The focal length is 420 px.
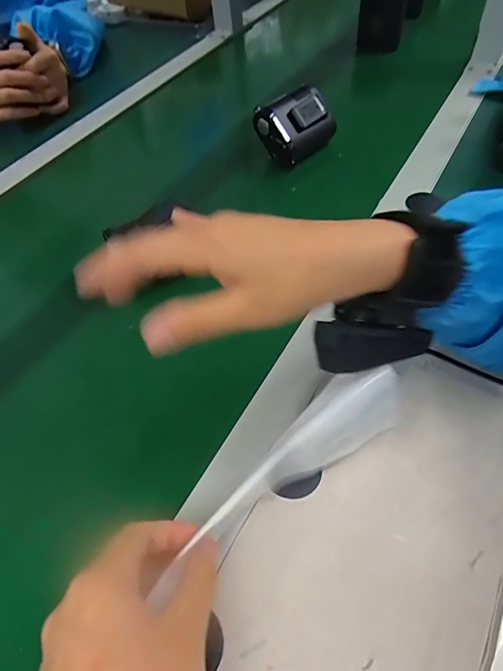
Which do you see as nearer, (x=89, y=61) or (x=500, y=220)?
(x=500, y=220)

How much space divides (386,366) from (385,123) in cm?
75.7

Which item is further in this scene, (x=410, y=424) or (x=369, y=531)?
(x=410, y=424)

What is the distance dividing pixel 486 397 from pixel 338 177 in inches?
32.77

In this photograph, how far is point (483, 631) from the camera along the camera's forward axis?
215 millimetres

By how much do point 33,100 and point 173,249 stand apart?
22.07 inches

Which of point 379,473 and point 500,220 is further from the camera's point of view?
point 379,473

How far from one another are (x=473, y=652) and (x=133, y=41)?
1.051m

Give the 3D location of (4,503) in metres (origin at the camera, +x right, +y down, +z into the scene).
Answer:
(-0.291, 0.198, 0.499)

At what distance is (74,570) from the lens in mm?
493

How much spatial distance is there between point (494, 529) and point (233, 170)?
3.115 ft

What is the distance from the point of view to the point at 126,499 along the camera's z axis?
55.3 cm

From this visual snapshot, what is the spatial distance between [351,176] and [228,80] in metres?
0.350

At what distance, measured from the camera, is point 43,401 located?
561 mm

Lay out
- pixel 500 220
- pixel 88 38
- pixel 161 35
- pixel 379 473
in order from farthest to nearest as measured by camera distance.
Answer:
1. pixel 161 35
2. pixel 88 38
3. pixel 379 473
4. pixel 500 220

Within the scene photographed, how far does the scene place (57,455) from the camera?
0.544 meters

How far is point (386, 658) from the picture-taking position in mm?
214

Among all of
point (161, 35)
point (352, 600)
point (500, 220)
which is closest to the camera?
point (500, 220)

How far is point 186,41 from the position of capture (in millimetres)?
814

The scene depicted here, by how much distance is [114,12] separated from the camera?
2.908 ft

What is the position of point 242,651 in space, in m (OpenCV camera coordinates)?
(-0.005, 0.164, 0.219)

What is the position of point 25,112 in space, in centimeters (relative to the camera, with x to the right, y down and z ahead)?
(-32.3, -31.9, 60.5)

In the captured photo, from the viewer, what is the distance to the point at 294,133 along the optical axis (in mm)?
469
